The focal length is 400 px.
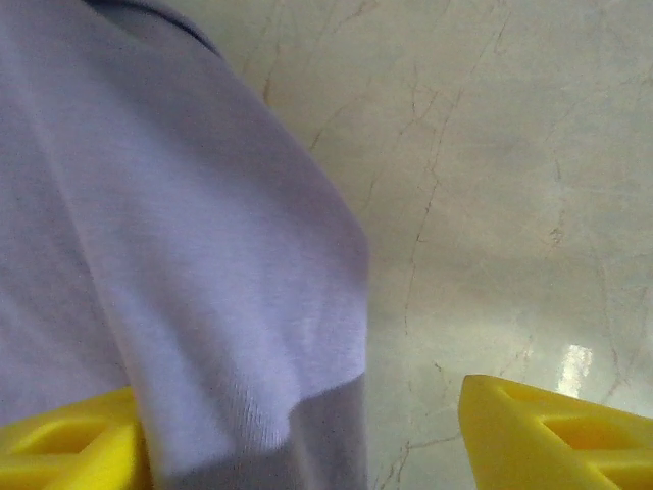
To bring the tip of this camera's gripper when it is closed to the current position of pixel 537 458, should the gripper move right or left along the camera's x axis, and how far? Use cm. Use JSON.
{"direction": "right", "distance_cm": 3.4}

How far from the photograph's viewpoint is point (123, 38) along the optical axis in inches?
5.30

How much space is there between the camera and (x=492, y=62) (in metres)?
0.139

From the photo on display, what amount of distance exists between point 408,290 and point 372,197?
0.104 feet

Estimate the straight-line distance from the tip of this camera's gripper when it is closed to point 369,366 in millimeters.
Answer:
27

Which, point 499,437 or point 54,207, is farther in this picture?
point 54,207

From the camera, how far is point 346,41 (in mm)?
145

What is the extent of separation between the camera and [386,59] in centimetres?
14.2

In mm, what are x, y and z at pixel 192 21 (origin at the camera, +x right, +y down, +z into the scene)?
(-49, -85, 150)

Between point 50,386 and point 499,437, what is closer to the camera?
point 499,437

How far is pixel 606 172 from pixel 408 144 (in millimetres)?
63

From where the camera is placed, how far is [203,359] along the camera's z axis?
0.275ft

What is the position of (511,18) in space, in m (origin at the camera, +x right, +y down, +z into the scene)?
(0.069, -0.082, 0.143)

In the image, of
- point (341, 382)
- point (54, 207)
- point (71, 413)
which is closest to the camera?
point (71, 413)

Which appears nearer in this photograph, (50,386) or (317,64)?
(50,386)

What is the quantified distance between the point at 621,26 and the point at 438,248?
0.105 m

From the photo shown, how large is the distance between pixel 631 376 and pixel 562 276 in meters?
0.032

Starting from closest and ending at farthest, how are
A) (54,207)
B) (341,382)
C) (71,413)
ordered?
(71,413) < (341,382) < (54,207)

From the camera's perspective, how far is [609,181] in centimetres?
12.5

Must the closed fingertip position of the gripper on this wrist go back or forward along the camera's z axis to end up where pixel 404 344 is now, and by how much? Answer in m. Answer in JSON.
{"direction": "forward", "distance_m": 0.025}

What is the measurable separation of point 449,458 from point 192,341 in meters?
0.077

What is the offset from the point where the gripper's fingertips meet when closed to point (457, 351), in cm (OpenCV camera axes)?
(3.9, -0.5, 2.3)

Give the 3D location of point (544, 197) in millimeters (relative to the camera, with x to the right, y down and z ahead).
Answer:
(70, -15, 125)

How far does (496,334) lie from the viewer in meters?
0.116

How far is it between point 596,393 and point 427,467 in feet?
0.169

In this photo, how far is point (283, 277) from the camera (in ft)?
0.359

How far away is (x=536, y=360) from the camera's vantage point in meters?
0.114
